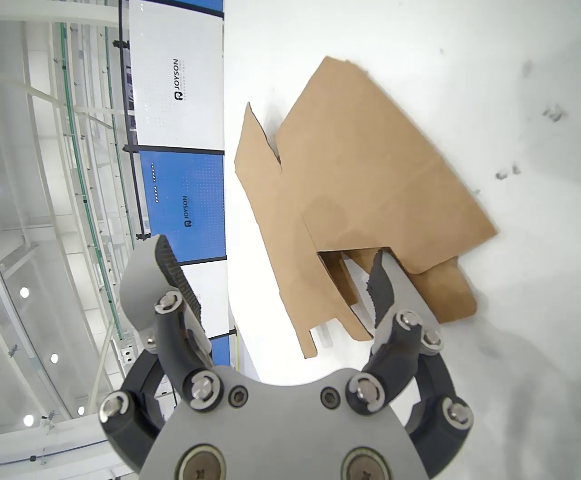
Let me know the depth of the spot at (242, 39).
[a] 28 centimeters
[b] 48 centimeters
[a]
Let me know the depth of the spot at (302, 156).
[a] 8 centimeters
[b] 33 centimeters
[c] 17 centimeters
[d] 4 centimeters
[c]
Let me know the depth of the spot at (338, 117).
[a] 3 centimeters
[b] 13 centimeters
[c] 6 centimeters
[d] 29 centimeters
[b]
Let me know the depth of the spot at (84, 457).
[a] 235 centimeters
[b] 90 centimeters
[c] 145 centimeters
[a]
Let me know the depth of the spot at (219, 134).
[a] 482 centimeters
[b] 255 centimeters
[b]
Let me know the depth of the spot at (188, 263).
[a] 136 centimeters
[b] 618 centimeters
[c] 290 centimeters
[c]
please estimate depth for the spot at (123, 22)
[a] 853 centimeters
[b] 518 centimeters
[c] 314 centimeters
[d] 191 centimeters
[d]
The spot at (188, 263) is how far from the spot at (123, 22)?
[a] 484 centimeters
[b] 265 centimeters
[b]
